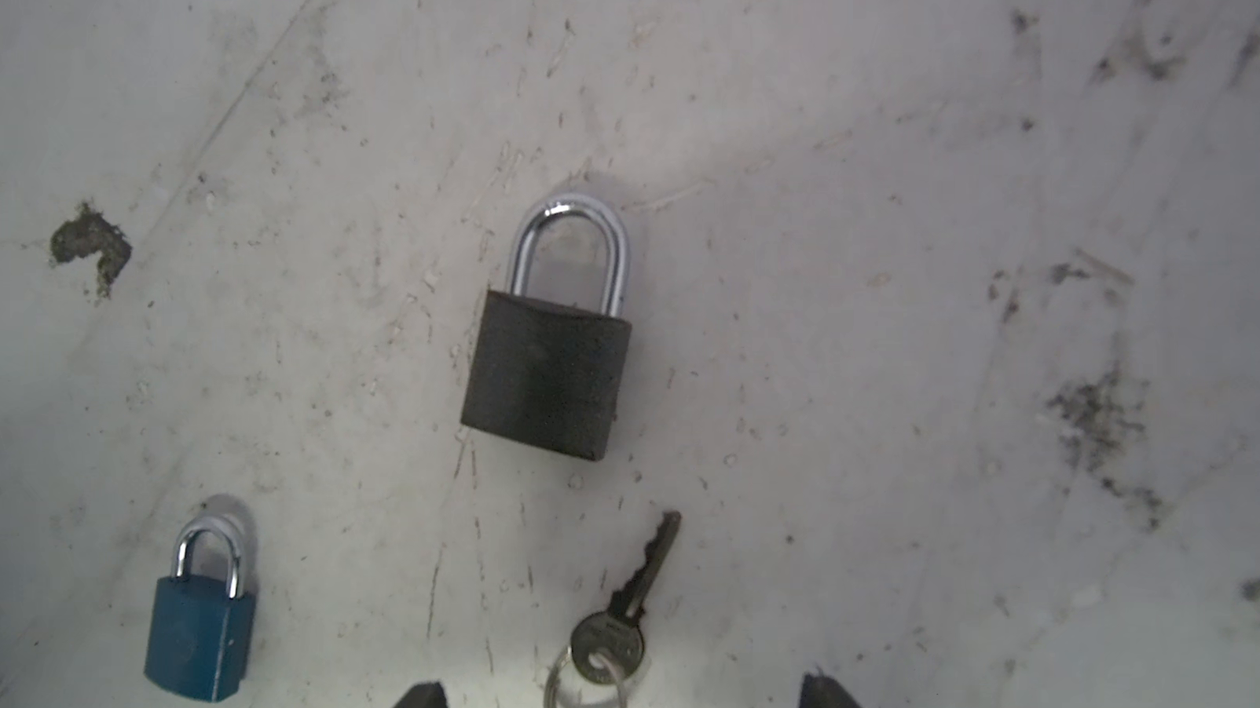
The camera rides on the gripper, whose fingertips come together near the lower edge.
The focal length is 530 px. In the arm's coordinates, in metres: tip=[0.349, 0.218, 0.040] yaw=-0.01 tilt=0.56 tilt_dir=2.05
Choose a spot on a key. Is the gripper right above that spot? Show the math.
Key: pixel (608, 633)
Going straight down, the gripper lands at: (640, 653)
Offset right in the image ≈ -0.007 m
Offset up in the image ≈ 0.004 m
Image right, in the arm's axes = (cos(yaw), sin(yaw)) = (cos(-0.01), sin(-0.01)) = (1.000, -0.010)
Image up, in the arm's axes = (-sin(yaw), cos(yaw)) = (0.010, 1.000)
Move = offset right × image right + offset up × image up = -0.007 × (1.000, -0.010) + 0.004 × (0.010, 1.000) = (-0.007, 0.004) m
Goal = tip + move = (0.349, 0.218) + (-0.007, 0.004) = (0.342, 0.222) m
Distance to move = √((-0.007)² + 0.004²) = 0.008 m
Lined up (within 0.02 m)? 0.008 < 0.02, so yes
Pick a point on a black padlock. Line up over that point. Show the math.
Black padlock: pixel (551, 352)
Going straight down, the gripper lands at: (640, 653)
Offset right in the image ≈ -0.016 m
Offset up in the image ≈ 0.061 m
Image right, in the arm's axes = (cos(yaw), sin(yaw)) = (cos(-0.01), sin(-0.01)) = (1.000, -0.010)
Image up, in the arm's axes = (-sin(yaw), cos(yaw)) = (0.010, 1.000)
Move = offset right × image right + offset up × image up = -0.016 × (1.000, -0.010) + 0.061 × (0.010, 1.000) = (-0.015, 0.061) m
Goal = tip + move = (0.349, 0.218) + (-0.015, 0.061) = (0.334, 0.279) m
Distance to move = √((-0.015)² + 0.061²) = 0.063 m
Already lined up (within 0.02 m)? 0.063 ≥ 0.02, so no
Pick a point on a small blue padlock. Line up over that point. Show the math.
Small blue padlock: pixel (205, 611)
Going straight down, the gripper lands at: (640, 653)
Offset right in the image ≈ -0.109 m
Offset up in the image ≈ 0.003 m
Image right, in the arm's axes = (cos(yaw), sin(yaw)) = (cos(-0.01), sin(-0.01)) = (1.000, -0.010)
Image up, in the arm's axes = (-sin(yaw), cos(yaw)) = (0.010, 1.000)
Move = offset right × image right + offset up × image up = -0.109 × (1.000, -0.010) + 0.003 × (0.010, 1.000) = (-0.109, 0.004) m
Goal = tip + move = (0.349, 0.218) + (-0.109, 0.004) = (0.240, 0.222) m
Distance to move = √((-0.109)² + 0.004²) = 0.109 m
Already lined up (within 0.02 m)? 0.109 ≥ 0.02, so no
